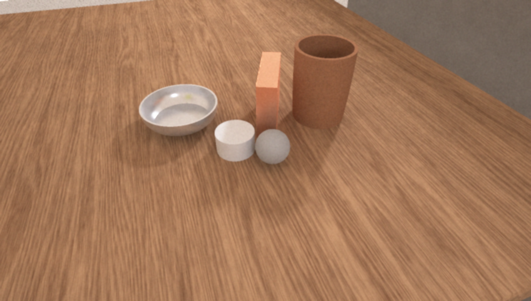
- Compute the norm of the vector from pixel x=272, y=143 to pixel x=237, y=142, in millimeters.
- ~42 millimetres
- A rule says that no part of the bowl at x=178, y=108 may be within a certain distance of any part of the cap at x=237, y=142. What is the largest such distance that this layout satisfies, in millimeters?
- ~21 millimetres
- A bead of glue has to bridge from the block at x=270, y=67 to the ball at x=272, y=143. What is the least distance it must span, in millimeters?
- ~14 millimetres
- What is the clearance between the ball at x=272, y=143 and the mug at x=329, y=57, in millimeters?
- ~58 millimetres
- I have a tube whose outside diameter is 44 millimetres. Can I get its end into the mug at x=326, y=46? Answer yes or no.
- Yes
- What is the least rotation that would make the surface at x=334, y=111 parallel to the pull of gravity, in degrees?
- ~3 deg
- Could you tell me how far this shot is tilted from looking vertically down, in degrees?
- ~49 deg
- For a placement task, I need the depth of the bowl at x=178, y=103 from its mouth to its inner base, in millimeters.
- ~23 millimetres
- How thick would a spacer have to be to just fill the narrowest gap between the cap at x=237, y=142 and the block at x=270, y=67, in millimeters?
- ~7 millimetres
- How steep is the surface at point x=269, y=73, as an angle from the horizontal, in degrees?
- ~0 deg
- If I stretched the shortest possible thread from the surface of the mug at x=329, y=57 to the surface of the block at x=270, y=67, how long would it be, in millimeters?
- ~17 millimetres
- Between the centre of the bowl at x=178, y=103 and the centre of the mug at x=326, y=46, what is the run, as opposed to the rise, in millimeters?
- ~186 millimetres
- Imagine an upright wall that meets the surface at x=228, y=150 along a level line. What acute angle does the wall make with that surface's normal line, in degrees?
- ~90 deg
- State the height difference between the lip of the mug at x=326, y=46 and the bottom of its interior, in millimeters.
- ~89 millimetres
